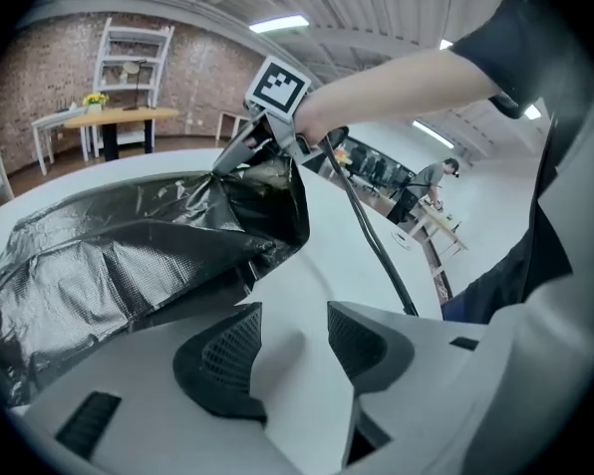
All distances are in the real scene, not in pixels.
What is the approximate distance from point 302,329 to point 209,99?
423.2cm

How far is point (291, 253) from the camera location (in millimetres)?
175

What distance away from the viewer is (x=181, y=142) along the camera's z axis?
7.109ft

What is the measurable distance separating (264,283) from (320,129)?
22.4cm

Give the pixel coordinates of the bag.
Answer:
(126,255)

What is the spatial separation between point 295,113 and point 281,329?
9.78 inches

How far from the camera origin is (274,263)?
16.0 cm

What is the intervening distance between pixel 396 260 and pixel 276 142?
29.4 centimetres

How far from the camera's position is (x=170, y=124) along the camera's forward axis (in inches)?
78.74

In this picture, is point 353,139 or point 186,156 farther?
point 353,139

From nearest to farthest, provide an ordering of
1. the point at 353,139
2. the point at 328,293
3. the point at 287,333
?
the point at 287,333
the point at 328,293
the point at 353,139

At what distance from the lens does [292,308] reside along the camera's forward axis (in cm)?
13.2

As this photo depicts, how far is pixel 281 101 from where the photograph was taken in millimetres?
145

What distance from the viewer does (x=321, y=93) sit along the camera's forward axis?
15.0cm

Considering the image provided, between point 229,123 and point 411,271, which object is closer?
point 411,271

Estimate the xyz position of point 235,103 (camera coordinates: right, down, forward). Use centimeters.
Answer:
(-151.8, -335.0, 275.2)

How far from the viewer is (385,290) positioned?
0.191 m

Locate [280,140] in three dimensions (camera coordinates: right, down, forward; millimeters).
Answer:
(-22, -133, 182)
